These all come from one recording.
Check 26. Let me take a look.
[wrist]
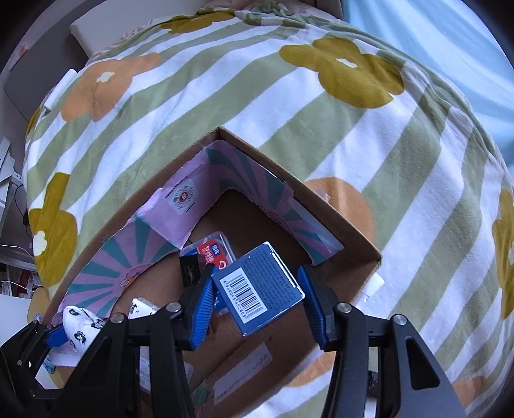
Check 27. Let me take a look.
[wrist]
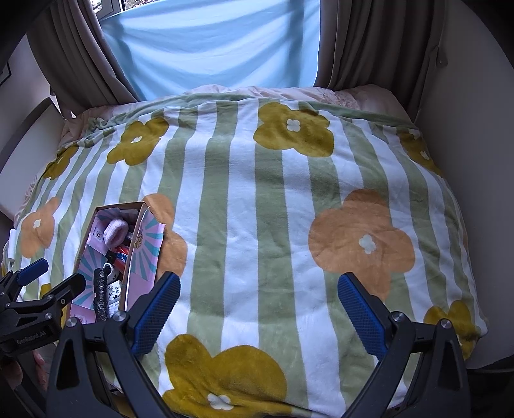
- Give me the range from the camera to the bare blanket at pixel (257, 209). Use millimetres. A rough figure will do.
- Roughly 489mm.
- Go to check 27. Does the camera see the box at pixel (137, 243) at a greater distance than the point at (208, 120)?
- Nope
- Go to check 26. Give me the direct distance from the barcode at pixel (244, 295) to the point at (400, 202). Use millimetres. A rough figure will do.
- I get 252mm.
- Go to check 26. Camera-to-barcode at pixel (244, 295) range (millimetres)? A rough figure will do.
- Depth: 96mm.
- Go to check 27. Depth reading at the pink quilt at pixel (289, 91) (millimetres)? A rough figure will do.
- I'd estimate 688mm.
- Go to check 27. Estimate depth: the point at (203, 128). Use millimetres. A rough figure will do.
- I'd say 626mm.
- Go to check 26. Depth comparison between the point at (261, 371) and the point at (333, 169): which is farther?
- The point at (333, 169) is deeper.
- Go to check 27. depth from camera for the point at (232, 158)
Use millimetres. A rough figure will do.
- 534mm from the camera.
